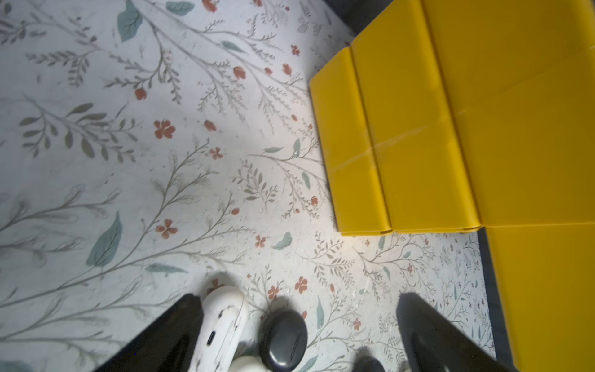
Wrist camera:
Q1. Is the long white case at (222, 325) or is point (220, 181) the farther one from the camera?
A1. Point (220, 181).

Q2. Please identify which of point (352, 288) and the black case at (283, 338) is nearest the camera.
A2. The black case at (283, 338).

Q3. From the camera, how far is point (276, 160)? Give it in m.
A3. 0.243m.

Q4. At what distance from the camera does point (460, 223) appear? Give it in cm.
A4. 16.7cm.

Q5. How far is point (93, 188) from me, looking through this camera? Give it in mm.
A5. 146mm.

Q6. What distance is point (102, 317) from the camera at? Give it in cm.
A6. 13.7cm.

